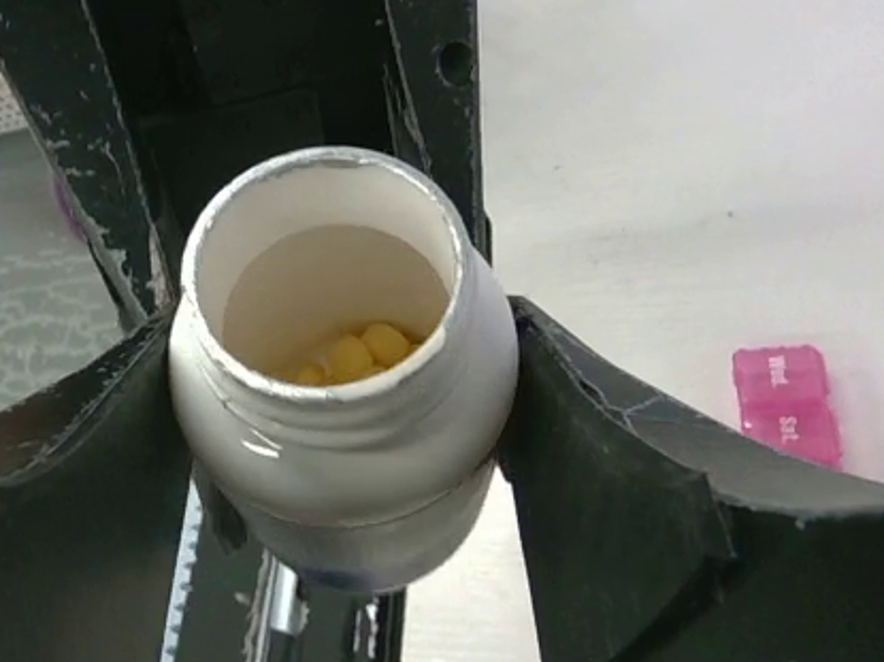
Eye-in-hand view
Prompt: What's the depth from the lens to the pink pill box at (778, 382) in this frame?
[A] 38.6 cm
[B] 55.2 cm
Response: A

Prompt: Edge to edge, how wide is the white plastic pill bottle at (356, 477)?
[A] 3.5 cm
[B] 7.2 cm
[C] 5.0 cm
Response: C

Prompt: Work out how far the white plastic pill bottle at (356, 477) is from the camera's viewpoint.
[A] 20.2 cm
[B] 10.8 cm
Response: B

